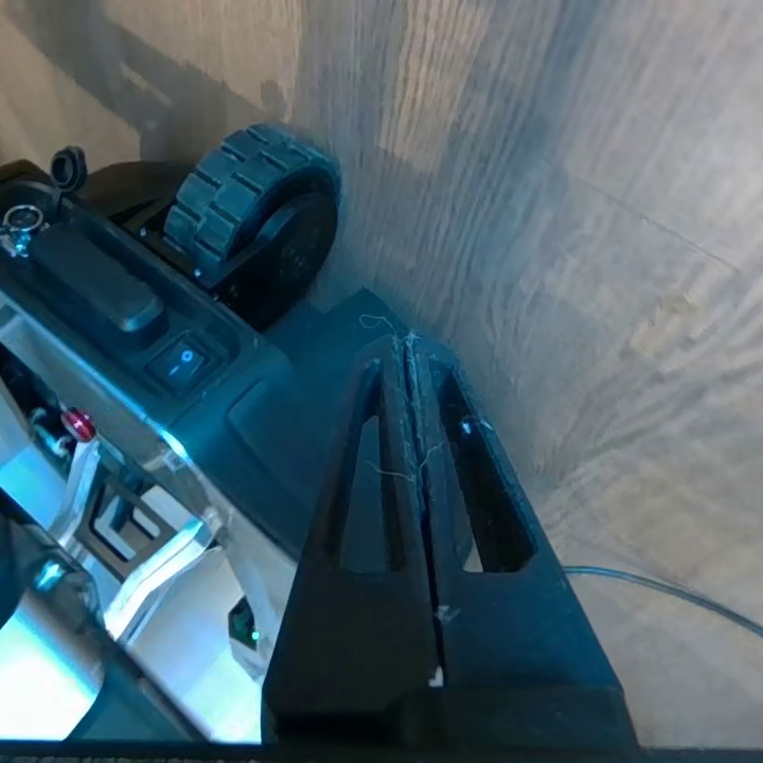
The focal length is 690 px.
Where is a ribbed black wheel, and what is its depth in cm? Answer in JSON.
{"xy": [264, 167], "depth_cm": 43.9}
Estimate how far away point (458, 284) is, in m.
0.497
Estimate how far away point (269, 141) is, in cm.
45.7
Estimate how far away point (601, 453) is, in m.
0.508
